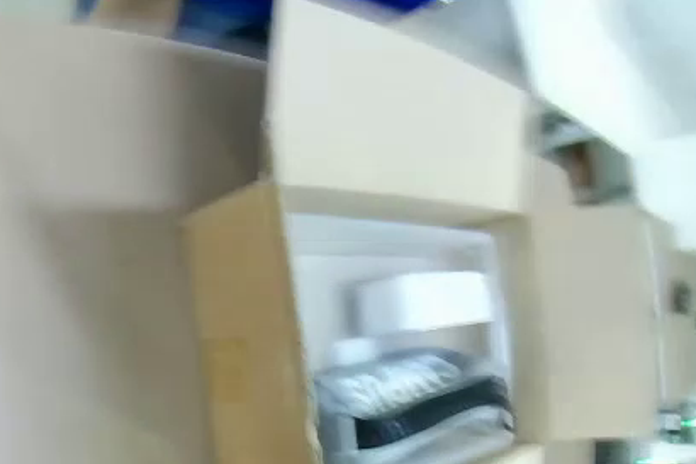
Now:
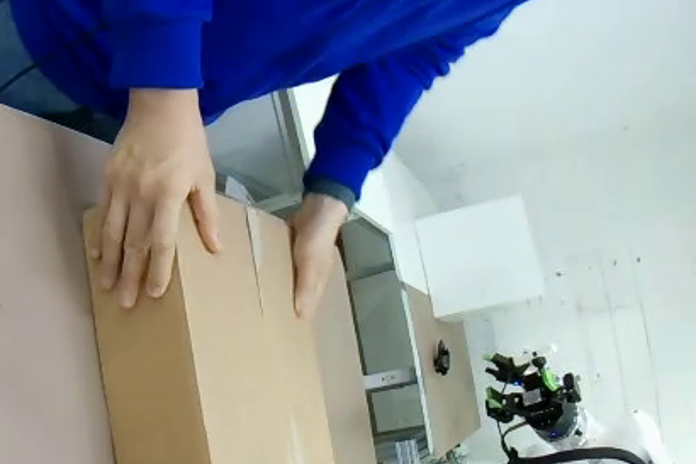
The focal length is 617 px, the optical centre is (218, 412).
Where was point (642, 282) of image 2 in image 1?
out of view
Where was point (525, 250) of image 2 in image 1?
out of view
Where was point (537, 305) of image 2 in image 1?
out of view
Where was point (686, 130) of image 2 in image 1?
out of view
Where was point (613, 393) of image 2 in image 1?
out of view
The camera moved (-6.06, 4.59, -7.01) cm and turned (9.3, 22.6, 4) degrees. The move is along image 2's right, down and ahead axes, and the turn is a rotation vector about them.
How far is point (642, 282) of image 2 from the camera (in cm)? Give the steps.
Match in image 1: out of view, so can't triangulate
Depth by eye ≈ 275.4 cm
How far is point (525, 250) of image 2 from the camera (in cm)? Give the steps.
Match in image 1: out of view, so can't triangulate
Depth by eye ≈ 201.2 cm
